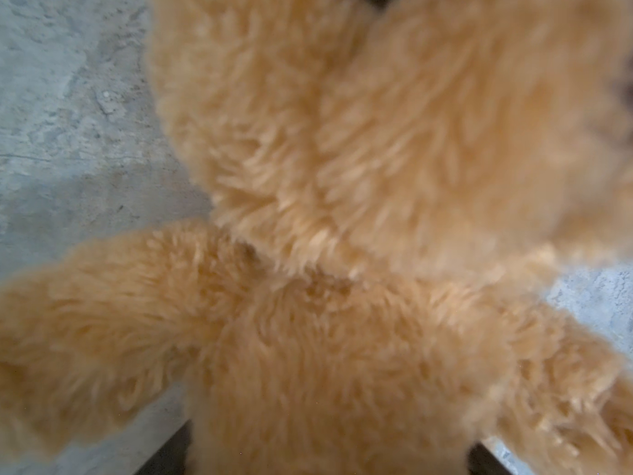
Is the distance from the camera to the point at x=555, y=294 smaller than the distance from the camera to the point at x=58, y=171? No.
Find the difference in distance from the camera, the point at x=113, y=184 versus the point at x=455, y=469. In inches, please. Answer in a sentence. Taking the point at x=455, y=469 as the reference, the point at x=113, y=184 is farther away by 2.1 inches.
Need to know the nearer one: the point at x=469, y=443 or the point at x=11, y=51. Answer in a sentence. Of the point at x=11, y=51 and the point at x=469, y=443, the one nearer the lens is the point at x=469, y=443.
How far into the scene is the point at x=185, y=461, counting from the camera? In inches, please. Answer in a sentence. The picture puts the point at x=185, y=461 at a depth of 2.7 inches.
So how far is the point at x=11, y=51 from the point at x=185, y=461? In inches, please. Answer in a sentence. The actual distance between the point at x=11, y=51 and the point at x=185, y=461 is close to 5.3 inches.
